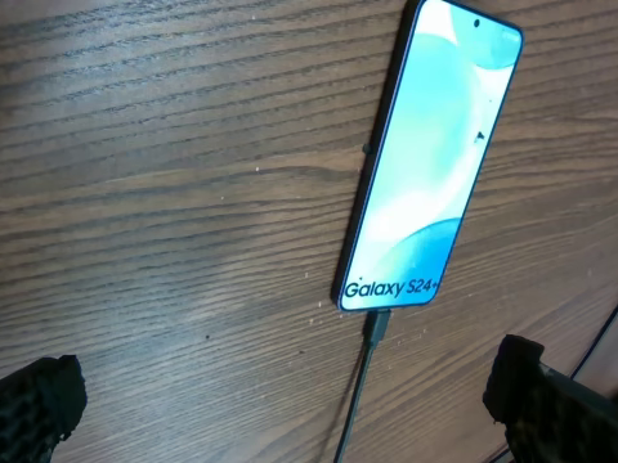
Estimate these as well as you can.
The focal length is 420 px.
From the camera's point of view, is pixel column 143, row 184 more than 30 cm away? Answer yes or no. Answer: no
